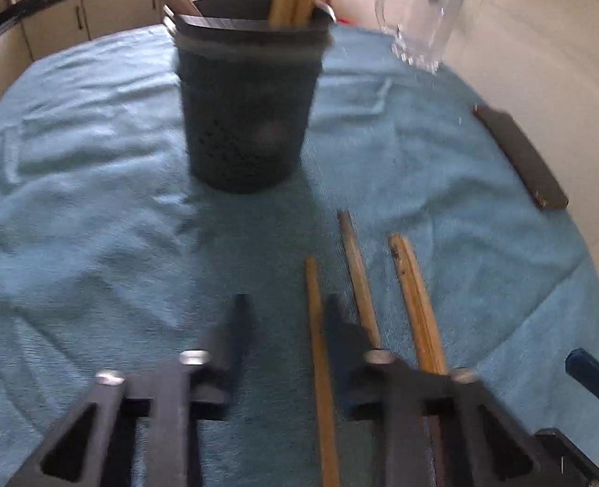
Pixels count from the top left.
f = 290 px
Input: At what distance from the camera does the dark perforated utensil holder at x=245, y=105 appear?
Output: The depth is 4.5in.
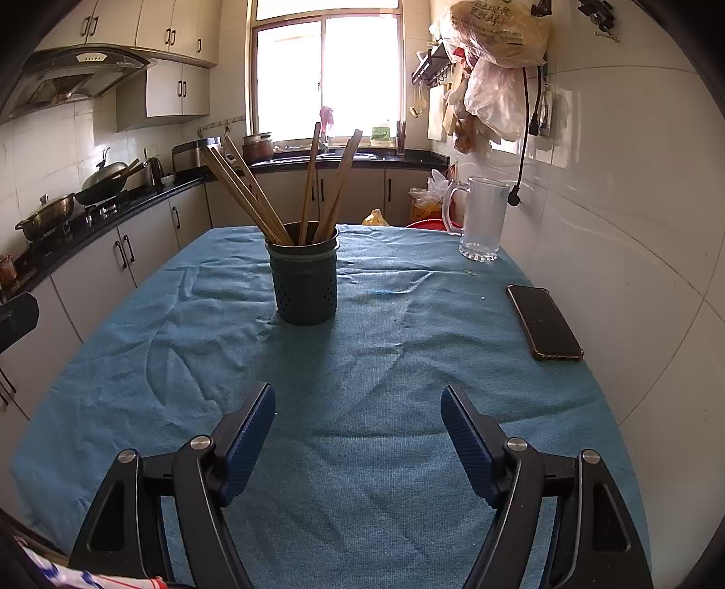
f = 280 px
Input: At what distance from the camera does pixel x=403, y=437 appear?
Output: The depth is 8.2in.
